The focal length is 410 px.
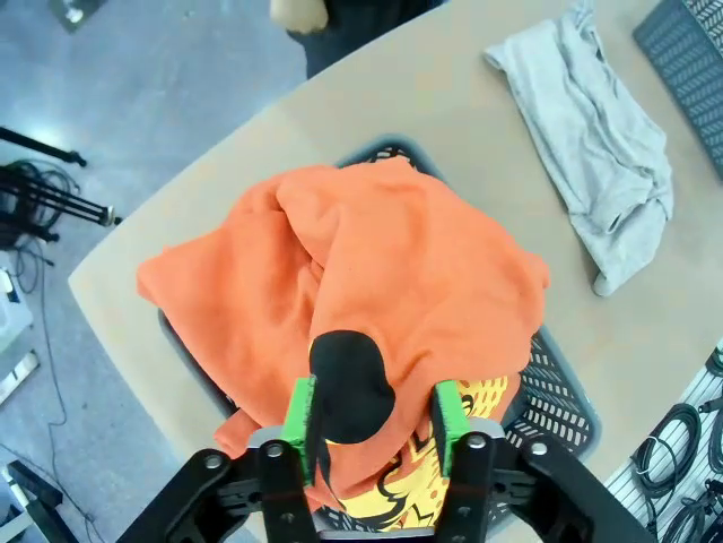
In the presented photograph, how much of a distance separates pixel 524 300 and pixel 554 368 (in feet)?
0.489

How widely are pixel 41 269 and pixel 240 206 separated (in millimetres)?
1485

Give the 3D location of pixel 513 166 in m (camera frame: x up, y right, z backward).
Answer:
(0.115, 0.164, -0.412)

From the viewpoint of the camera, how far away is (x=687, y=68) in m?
0.377

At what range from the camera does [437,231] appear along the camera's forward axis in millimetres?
183

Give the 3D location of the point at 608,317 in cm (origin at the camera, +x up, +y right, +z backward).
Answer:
(-5.1, 28.5, -41.3)

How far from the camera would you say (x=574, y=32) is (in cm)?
37.6

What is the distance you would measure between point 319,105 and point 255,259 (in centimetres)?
24.2

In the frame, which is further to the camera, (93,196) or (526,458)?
(93,196)

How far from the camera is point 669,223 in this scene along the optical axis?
424 mm

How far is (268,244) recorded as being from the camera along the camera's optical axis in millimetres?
229

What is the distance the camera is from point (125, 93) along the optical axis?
1.247 meters

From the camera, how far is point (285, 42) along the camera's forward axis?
1.280 m

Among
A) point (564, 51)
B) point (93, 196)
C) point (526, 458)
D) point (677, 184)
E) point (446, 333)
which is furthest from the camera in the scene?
point (93, 196)

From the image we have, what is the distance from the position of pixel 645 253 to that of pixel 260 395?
0.444 metres

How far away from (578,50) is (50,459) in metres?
1.997

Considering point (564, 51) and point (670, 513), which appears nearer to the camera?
point (564, 51)

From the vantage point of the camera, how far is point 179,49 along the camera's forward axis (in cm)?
126.0

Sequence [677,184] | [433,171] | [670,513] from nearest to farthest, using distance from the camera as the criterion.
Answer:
[433,171] < [677,184] < [670,513]

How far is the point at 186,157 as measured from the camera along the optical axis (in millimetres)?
1250

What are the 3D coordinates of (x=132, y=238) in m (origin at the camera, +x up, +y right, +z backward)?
(0.037, -0.242, -0.386)

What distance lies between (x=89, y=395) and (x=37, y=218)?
0.705 metres

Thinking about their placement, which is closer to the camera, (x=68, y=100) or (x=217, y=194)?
(x=217, y=194)
